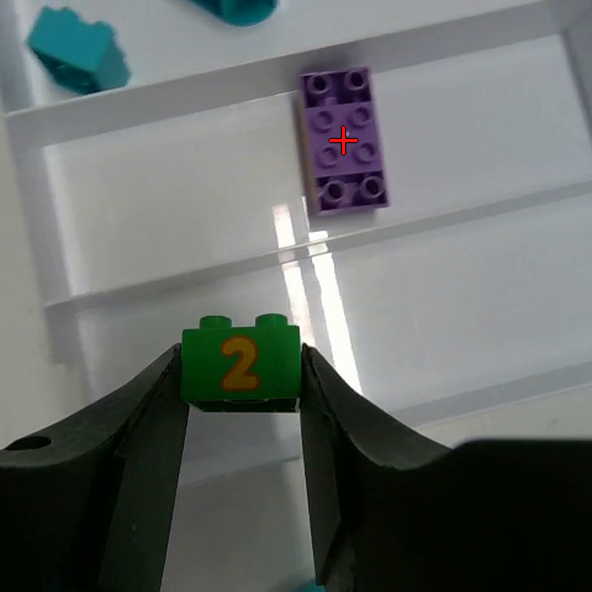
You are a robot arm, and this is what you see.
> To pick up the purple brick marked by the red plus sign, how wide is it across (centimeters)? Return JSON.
{"estimate_cm": 3.3}
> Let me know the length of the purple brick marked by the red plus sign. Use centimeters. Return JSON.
{"estimate_cm": 6.3}
